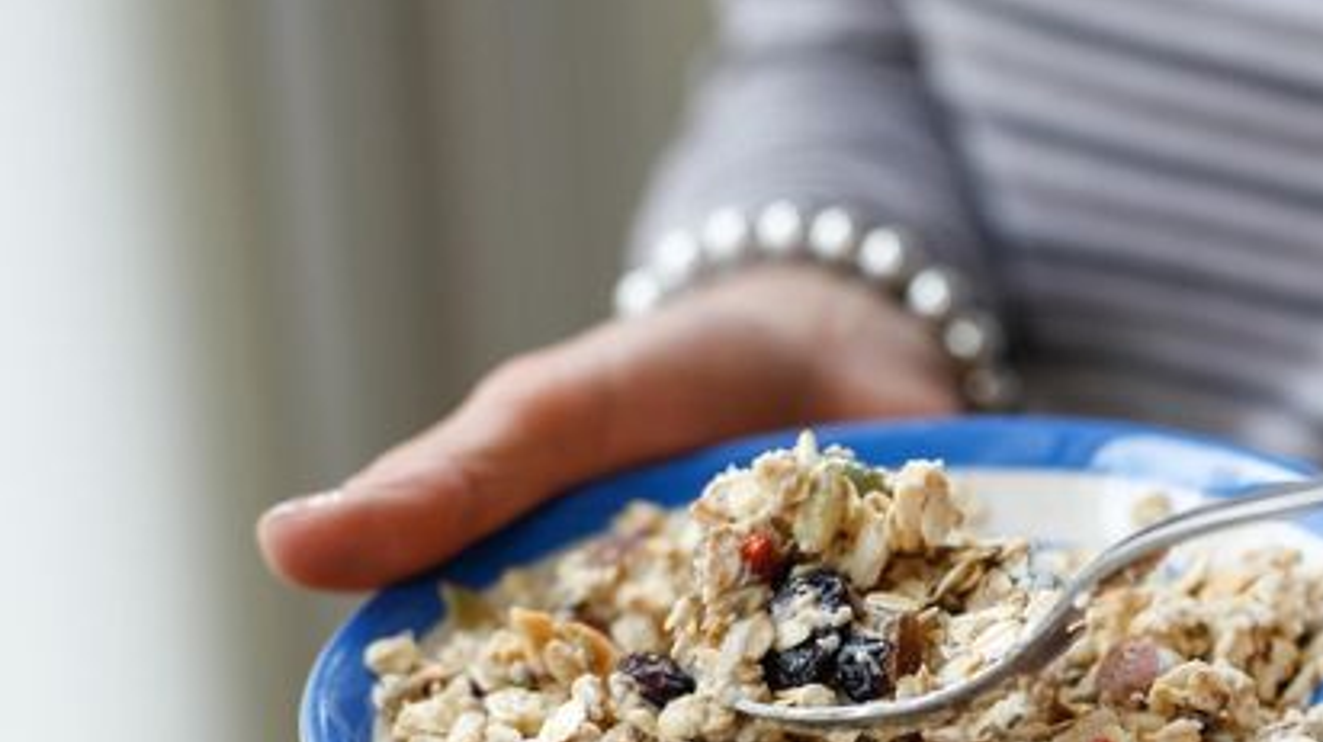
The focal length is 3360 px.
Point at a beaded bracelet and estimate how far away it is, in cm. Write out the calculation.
Location: (839, 255)
Edges: (663, 236), (997, 322)
Span in pixels = √((997 - 663)² + (322 - 236)²) = 345 px
Real span ≈ 6.8 cm
Depth = focal length × real span / span in pixels = 3360 × 6.8 / 345 = 66.2 cm
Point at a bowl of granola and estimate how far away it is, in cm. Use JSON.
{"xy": [871, 602], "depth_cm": 51.4}
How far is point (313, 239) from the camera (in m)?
0.877
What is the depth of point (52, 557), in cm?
77.7
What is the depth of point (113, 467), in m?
0.799
